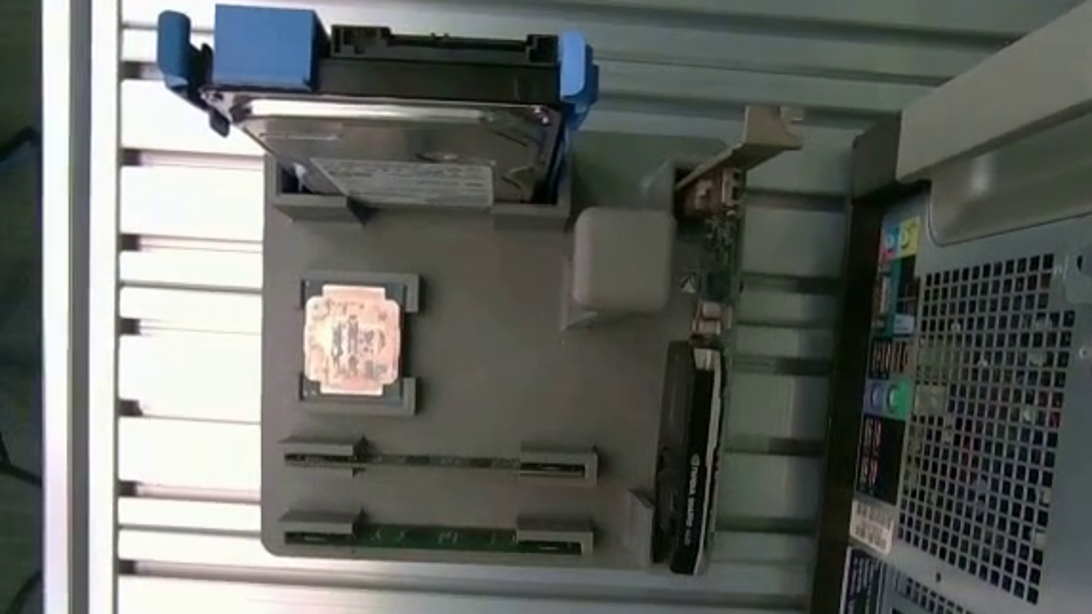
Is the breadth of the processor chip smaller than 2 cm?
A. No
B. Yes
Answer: A.
